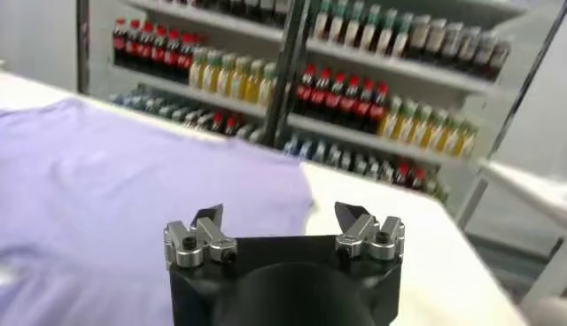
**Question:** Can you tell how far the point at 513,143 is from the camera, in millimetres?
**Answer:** around 1906 mm

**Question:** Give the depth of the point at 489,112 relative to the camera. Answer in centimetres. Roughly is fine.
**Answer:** around 128 cm

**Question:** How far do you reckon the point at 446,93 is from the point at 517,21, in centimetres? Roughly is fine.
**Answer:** around 42 cm

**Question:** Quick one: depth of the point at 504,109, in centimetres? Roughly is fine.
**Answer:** around 118 cm

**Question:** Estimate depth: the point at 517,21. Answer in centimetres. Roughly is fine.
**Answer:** around 129 cm

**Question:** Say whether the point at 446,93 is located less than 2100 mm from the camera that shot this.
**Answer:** yes

